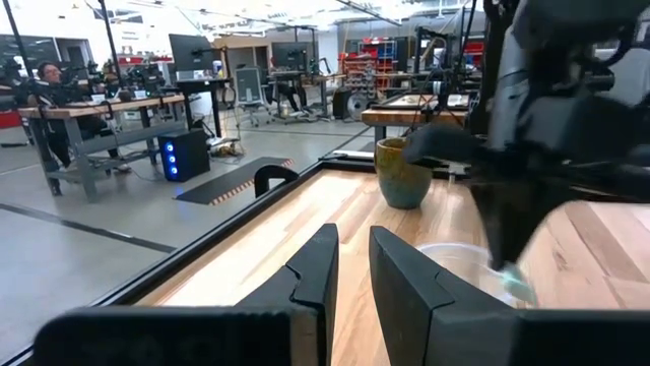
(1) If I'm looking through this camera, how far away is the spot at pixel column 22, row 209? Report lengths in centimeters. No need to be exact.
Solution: 327 centimeters
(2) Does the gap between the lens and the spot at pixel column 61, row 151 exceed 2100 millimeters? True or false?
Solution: true
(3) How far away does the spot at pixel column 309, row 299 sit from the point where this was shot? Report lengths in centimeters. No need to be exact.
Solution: 6 centimeters
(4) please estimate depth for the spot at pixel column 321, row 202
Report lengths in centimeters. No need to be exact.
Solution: 73 centimeters
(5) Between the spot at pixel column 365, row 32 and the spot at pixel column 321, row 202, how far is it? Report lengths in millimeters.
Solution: 5881 millimeters
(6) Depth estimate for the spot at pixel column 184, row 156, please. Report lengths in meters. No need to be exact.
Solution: 3.90 meters
